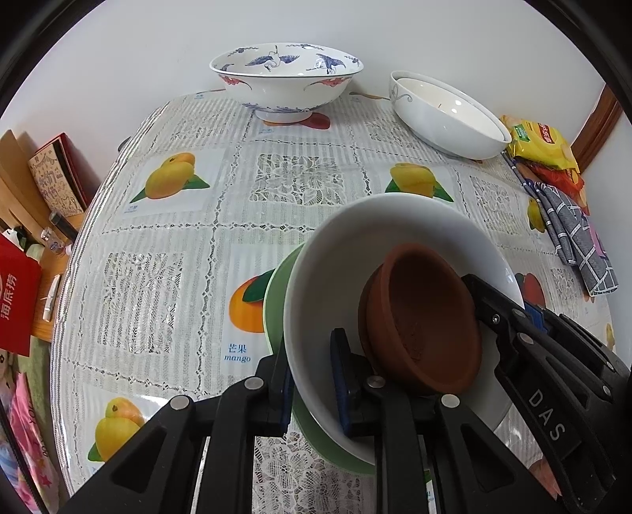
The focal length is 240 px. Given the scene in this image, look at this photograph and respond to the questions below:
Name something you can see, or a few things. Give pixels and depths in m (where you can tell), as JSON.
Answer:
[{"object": "white plate", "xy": [328, 285], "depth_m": 0.104}, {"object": "blue-patterned bowl", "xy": [286, 85], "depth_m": 0.173}, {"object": "grey checked cloth", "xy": [573, 229]}, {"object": "green plate", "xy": [277, 293]}, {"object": "table", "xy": [178, 245], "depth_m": 0.168}, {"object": "brown clay dish", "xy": [427, 316], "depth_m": 0.115}]

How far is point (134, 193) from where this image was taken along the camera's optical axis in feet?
0.615

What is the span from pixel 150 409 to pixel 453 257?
212mm

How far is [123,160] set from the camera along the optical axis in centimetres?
20.9

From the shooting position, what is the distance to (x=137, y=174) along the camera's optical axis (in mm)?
198

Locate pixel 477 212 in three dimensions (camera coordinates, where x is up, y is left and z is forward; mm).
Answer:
(70, -185, 221)

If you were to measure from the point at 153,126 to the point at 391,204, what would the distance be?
13.40 inches

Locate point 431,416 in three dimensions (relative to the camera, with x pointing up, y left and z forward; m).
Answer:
(-0.045, -0.038, 0.062)

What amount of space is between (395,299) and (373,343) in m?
0.036

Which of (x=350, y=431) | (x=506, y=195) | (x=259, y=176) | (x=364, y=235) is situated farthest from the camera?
(x=506, y=195)

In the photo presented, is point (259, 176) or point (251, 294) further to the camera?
point (259, 176)

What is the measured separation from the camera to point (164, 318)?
0.475ft

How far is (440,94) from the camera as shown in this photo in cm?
27.9

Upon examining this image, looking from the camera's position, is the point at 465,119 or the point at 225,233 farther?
the point at 465,119

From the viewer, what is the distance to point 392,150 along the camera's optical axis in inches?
9.62

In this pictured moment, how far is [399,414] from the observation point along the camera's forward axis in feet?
0.197

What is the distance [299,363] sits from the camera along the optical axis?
7.5 cm

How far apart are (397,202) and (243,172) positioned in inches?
6.09
